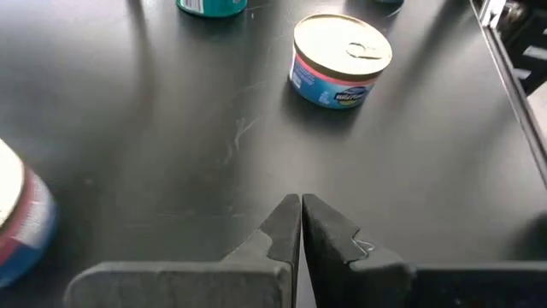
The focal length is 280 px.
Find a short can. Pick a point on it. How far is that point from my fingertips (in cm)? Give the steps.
Where the fingertips would meet: pixel (301, 205), depth ~ 11.0 cm
Short can: pixel (343, 50), depth ~ 23.1 cm
Forward = object depth - fingertip depth = 23.1 - 11.0 = 12.1 cm
Right of the fingertips ~ 4.6 cm
Down from the fingertips ~ -10.9 cm
Total distance = sqrt(forward**2 + right**2 + down**2) = sqrt(12.1**2 + 4.6**2 + (-10.9)**2) = 16.9 cm
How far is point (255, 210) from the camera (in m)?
0.182
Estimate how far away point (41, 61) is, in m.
0.231
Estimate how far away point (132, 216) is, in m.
0.170
